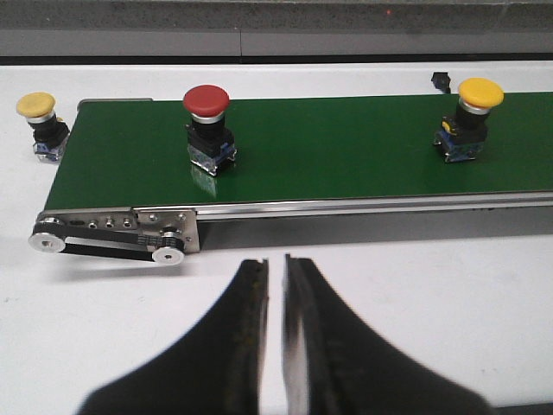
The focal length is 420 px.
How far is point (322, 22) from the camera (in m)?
0.599
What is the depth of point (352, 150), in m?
0.424
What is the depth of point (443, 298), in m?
0.398
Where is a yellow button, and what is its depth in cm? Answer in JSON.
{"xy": [480, 92], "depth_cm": 36.9}
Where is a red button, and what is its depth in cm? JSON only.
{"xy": [204, 99], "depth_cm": 34.8}
